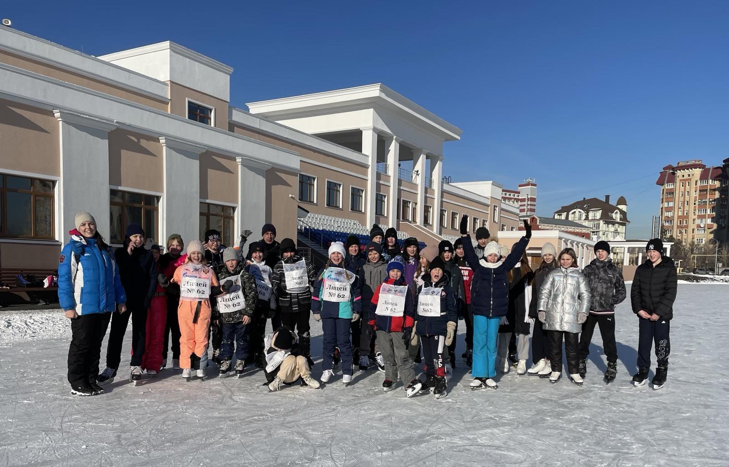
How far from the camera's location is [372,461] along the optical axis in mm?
3807

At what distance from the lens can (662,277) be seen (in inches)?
236

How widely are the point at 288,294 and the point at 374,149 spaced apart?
26.4 m

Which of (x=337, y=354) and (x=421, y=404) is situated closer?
(x=421, y=404)

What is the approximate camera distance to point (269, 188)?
20.3 m

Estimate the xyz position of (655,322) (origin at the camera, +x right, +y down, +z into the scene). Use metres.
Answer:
(3.69, 1.12, 6.14)

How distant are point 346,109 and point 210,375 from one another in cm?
2778

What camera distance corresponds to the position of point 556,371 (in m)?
6.32

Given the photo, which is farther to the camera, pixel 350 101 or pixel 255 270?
pixel 350 101

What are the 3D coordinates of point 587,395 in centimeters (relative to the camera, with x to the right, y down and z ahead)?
(268, 194, 580)

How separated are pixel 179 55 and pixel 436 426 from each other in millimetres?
18735

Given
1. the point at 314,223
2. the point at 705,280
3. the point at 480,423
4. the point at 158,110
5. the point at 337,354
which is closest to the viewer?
the point at 480,423

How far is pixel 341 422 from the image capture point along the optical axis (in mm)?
4668

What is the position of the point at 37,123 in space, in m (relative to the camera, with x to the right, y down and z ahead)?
(-8.61, -2.88, 12.72)

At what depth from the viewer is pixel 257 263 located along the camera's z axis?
6453 millimetres

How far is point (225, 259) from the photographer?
20.3 feet

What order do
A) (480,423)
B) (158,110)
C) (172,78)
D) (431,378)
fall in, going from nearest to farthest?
(480,423), (431,378), (158,110), (172,78)

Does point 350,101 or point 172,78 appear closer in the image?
point 172,78

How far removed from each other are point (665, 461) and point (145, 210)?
1508 centimetres

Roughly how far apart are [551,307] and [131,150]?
13.4m

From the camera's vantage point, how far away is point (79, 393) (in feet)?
17.3

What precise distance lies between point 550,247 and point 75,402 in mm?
6054

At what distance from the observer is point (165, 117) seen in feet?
52.1
